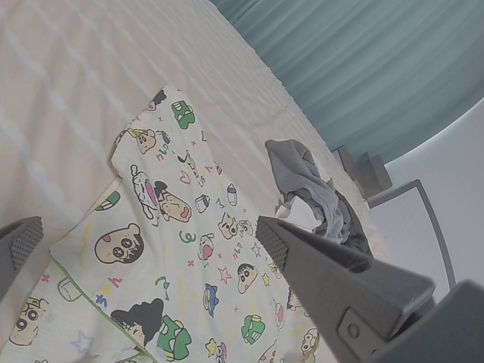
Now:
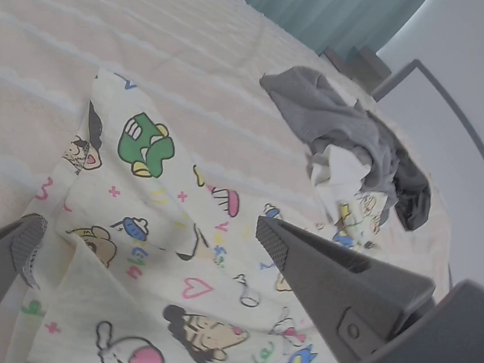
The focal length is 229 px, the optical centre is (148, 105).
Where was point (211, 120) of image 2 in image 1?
[225, 147]
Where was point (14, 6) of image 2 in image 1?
[137, 36]
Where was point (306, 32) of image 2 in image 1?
[327, 126]
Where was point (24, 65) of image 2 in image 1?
[141, 75]
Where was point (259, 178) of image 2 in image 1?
[242, 190]
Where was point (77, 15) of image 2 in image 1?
[169, 56]
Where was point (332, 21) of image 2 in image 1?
[352, 124]
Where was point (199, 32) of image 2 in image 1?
[236, 95]
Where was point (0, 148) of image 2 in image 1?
[127, 109]
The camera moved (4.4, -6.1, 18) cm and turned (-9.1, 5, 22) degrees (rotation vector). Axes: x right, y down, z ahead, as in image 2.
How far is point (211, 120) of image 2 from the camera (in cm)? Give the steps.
In image 1: (225, 147)
Lens distortion: small
With the camera's turn undone = (225, 147) rotated by (9.1, -5, -22) degrees = (206, 83)
Disparity in y = 83 − 120 = -37 px
Pixels from centre = 83 − 105 = -22 px
Depth = (focal length × move down − pixels from centre × move ahead) ÷ disparity = (229 × (-6.1) − (-22) × 18) ÷ (-37) = (-1396.9 − (-396)) ÷ (-37) = -1000.9 ÷ (-37) = 27.1 cm
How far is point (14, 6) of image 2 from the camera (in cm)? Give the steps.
In image 1: (137, 36)
Lens distortion: too large to triangulate
Estimated depth ≈ 25.9 cm
